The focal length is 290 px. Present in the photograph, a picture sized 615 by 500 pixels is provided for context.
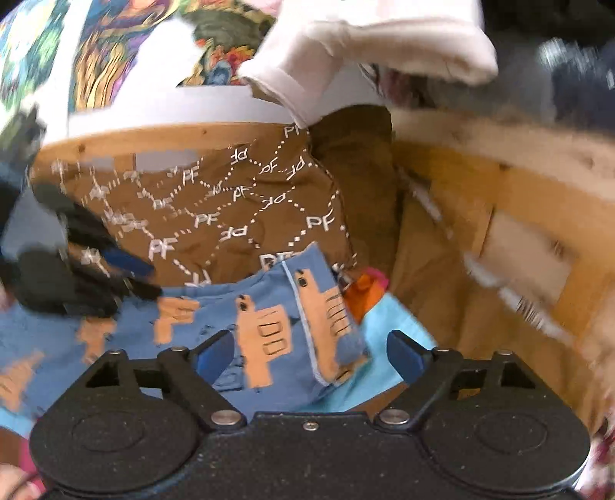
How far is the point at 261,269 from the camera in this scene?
0.872 feet

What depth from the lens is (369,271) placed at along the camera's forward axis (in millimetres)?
232

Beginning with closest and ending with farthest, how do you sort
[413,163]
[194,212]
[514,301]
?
1. [514,301]
2. [194,212]
3. [413,163]

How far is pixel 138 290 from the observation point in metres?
0.207

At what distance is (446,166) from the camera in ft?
1.237

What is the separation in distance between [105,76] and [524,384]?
0.784m

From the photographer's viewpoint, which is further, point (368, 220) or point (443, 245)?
point (368, 220)

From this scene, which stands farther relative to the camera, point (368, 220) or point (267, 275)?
point (368, 220)

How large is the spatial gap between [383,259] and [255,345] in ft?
0.443

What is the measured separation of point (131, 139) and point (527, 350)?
0.660 metres

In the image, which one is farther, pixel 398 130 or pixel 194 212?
pixel 398 130

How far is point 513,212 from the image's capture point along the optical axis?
0.903ft

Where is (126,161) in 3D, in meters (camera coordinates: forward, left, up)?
(0.472, 0.378, 0.212)

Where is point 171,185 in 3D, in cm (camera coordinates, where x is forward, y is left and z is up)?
(44.5, 24.4, 14.0)

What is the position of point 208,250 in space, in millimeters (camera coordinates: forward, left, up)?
(296, 110, 16)

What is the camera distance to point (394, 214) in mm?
337

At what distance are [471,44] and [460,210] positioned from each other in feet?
0.810

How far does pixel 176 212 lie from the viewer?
0.381 m

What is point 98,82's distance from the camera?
0.414 meters

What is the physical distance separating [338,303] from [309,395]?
0.067 meters

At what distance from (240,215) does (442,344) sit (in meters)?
0.258

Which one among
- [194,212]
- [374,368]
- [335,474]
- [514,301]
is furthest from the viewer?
[194,212]

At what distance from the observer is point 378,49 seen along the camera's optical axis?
8.76 inches
